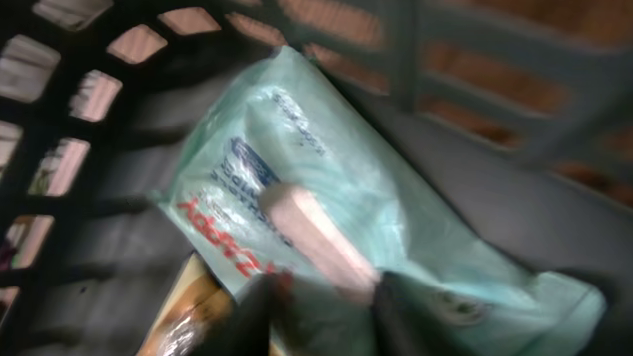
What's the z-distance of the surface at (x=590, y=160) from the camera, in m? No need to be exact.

around 0.07 m

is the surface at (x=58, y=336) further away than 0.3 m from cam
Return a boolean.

false

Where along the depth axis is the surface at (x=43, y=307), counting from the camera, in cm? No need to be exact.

around 15 cm

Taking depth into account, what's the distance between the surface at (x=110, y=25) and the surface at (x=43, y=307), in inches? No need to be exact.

around 5 in

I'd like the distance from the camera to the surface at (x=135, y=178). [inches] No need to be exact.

around 6 in

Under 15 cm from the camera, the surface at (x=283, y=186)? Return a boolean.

true

